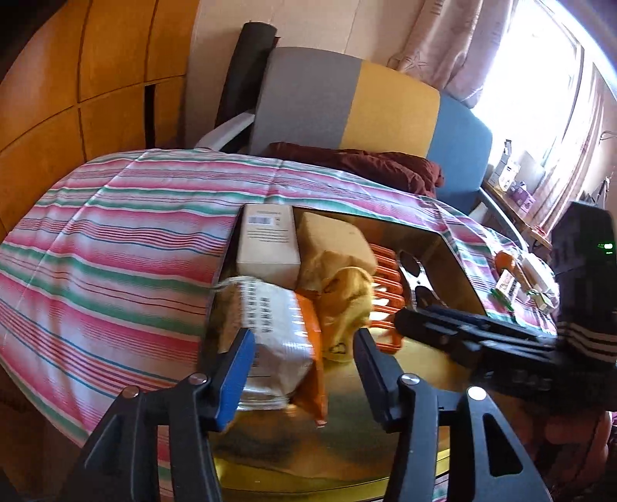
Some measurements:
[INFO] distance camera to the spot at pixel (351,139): 0.832 metres
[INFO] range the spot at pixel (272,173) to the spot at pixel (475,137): 1.028 metres
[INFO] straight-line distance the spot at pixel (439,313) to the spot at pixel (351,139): 0.872 metres
